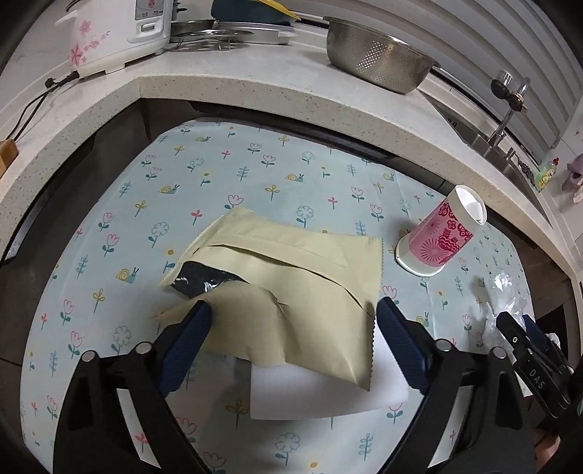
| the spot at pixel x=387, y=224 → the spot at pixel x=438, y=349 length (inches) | 7.0 |
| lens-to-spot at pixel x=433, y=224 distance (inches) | 6.5 |
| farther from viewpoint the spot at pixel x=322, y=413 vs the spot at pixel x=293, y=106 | spot at pixel x=293, y=106 |
